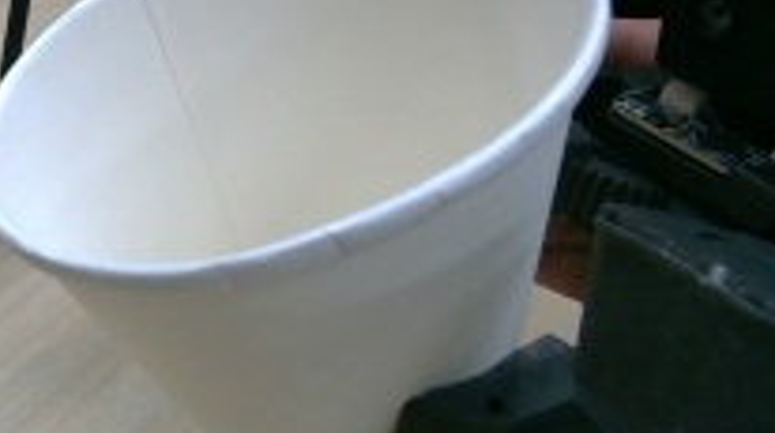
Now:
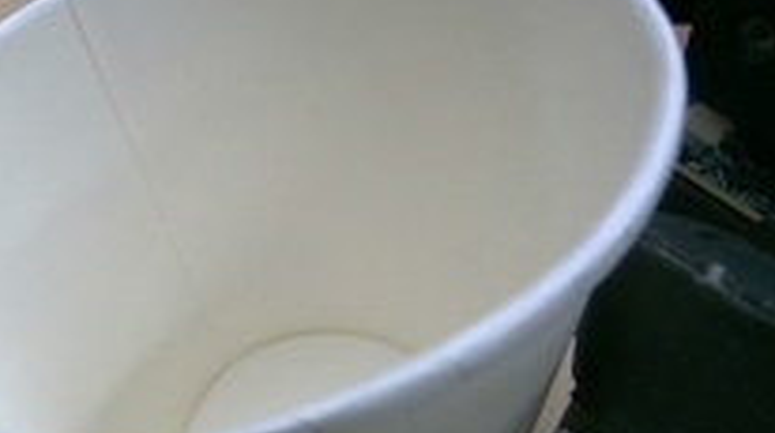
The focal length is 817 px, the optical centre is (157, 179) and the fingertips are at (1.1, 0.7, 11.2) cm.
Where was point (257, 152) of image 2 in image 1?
[293, 107]
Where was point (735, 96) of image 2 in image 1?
[701, 67]
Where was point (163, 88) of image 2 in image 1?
[214, 51]
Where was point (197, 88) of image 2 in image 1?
[242, 51]
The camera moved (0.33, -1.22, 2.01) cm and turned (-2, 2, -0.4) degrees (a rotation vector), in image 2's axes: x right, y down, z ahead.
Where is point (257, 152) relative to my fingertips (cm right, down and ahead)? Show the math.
Same point in image 1: (293, 107)
Lens distortion: small
Without the rotation = (293, 107) rotated by (2, -2, 0.4) degrees = (265, 79)
Disparity in y = 79 − 152 = -73 px
Pixels from centre = 79 − 179 = -100 px
Depth = (focal length × move down − pixels from centre × move ahead) ÷ disparity = (817 × (-1.22) − (-100) × 2.01) ÷ (-73) = (-996.74 − (-201)) ÷ (-73) = -795.74 ÷ (-73) = 10.9 cm
Right of the camera = (x − centre x) × depth ÷ focal length = (257 − 157) × 10.9 ÷ 817 = 1.3 cm
Down from the camera = (y − centre y) × depth ÷ focal length = (152 − 179) × 10.9 ÷ 817 = -0.4 cm
Offset = (right, down, depth) − fingertips = (1.3, -0.4, 10.9) − (1.1, 0.7, 11.2) = (0.2, -1.1, -0.3) cm
If I closed now, would that point be between the fingertips? maybe
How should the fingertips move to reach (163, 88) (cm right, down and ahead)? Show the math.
Same point in image 1: (214, 51)
Lens distortion: small
Without the rotation = (214, 51) rotated by (2, -2, 0.4) degrees = (187, 22)
Disparity in y = 22 − 88 = -66 px
Pixels from centre = 22 − 179 = -157 px
Depth = (focal length × move down − pixels from centre × move ahead) ÷ disparity = (817 × (-1.22) − (-157) × 2.01) ÷ (-66) = (-996.74 − (-315.57)) ÷ (-66) = -681.17 ÷ (-66) = 10.3 cm
Right of the camera = (x − centre x) × depth ÷ focal length = (163 − 157) × 10.3 ÷ 817 = 0.1 cm
Down from the camera = (y − centre y) × depth ÷ focal length = (88 − 179) × 10.3 ÷ 817 = -1.1 cm
Offset = (right, down, depth) − fingertips = (0.1, -1.1, 10.3) − (1.1, 0.7, 11.2) = (-1.0, -1.8, -0.9) cm
If I closed now, would that point be between the fingertips? no
